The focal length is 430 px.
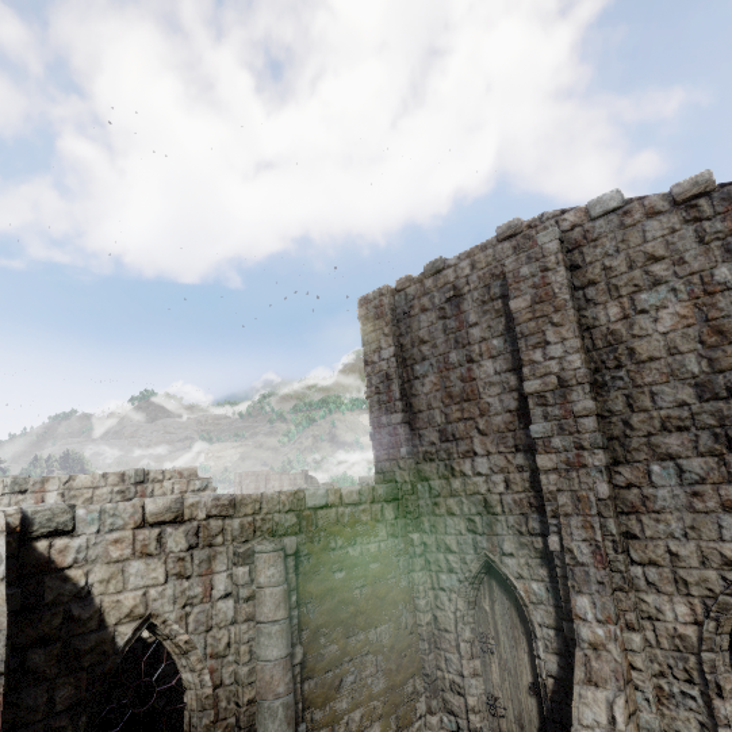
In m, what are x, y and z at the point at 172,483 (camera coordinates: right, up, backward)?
(-5.18, -3.17, -11.29)

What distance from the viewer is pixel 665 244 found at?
8799 mm

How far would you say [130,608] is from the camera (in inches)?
263

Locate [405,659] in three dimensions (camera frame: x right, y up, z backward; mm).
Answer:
(968, -7333, -10521)

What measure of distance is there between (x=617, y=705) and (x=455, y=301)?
9102 millimetres

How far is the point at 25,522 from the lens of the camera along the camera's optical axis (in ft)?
19.7

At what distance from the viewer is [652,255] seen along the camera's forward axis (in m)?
8.91

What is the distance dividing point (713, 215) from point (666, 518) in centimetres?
568

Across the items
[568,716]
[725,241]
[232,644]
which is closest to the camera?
[232,644]

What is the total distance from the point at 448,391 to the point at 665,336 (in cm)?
496

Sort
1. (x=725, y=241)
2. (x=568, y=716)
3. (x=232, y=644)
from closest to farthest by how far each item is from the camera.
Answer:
1. (x=232, y=644)
2. (x=725, y=241)
3. (x=568, y=716)

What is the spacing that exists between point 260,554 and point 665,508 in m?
7.66

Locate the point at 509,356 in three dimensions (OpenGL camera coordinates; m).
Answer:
(3.49, 0.20, -10.70)

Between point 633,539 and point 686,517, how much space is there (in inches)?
39.3

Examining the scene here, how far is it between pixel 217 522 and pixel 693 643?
8.77 meters

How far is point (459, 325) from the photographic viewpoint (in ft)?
38.8

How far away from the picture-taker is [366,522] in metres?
10.7

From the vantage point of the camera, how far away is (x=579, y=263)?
987cm

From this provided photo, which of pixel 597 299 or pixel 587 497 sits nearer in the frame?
pixel 587 497

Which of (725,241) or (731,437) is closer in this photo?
(731,437)

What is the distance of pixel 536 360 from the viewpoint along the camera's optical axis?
32.2 ft

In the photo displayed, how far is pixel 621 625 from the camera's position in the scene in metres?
8.02
